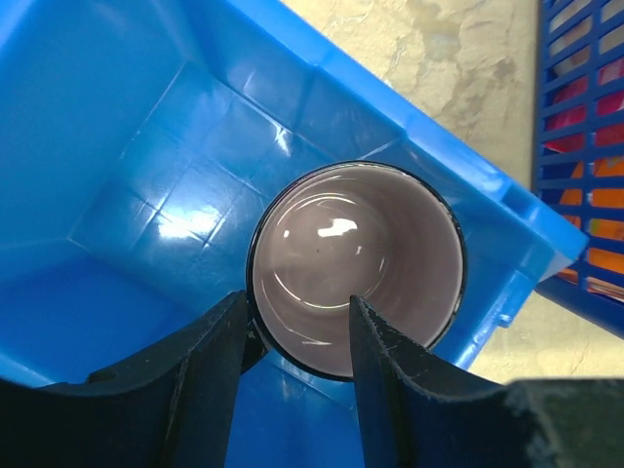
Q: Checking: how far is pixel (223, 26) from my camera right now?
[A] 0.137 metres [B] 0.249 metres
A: [A]
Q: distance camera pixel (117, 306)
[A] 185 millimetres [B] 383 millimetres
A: [A]
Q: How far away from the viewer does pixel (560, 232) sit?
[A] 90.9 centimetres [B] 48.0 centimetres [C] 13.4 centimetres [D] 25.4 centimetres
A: [C]
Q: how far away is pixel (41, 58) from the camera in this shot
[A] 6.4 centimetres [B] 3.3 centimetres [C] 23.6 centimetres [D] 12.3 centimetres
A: [D]
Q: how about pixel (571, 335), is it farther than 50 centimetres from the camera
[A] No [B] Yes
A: [A]
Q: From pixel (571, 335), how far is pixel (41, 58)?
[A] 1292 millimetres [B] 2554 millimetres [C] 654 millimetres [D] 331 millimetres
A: [D]
